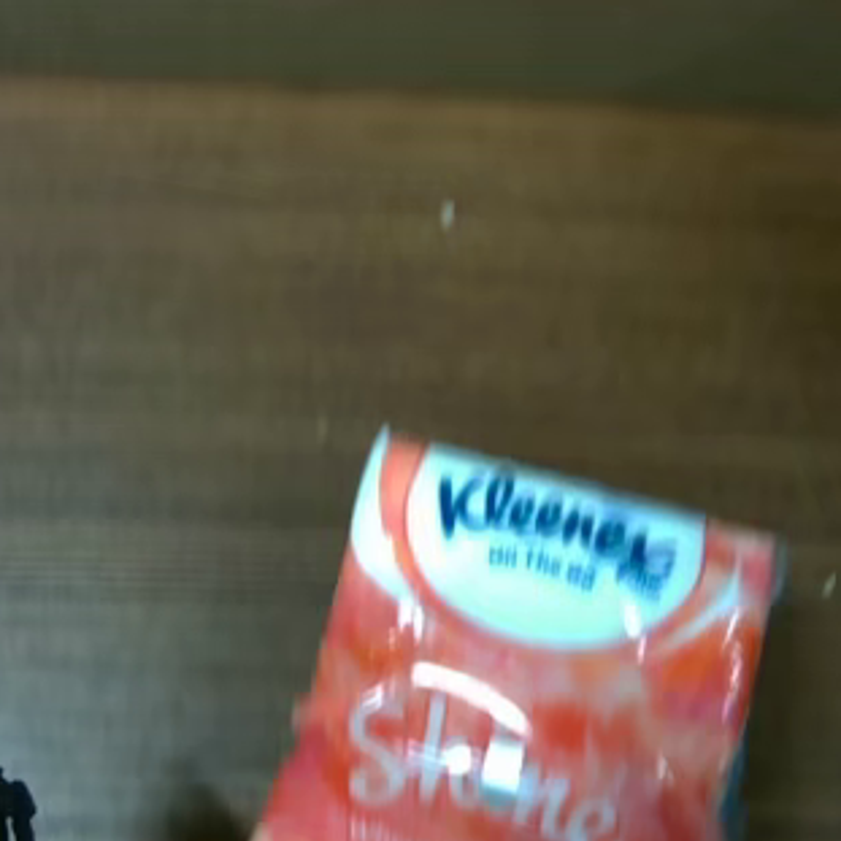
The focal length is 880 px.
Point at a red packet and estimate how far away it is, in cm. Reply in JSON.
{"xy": [490, 834], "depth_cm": 9.4}
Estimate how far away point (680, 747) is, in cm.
9.9
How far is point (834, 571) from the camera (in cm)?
14.3
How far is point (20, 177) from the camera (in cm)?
17.5
